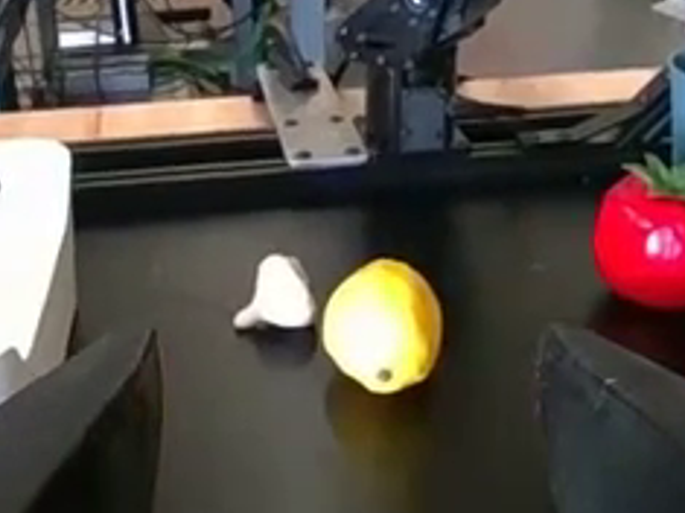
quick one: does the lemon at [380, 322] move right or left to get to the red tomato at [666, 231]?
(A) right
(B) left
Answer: A
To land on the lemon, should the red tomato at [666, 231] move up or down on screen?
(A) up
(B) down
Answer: B
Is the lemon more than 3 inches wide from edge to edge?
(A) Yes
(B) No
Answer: B
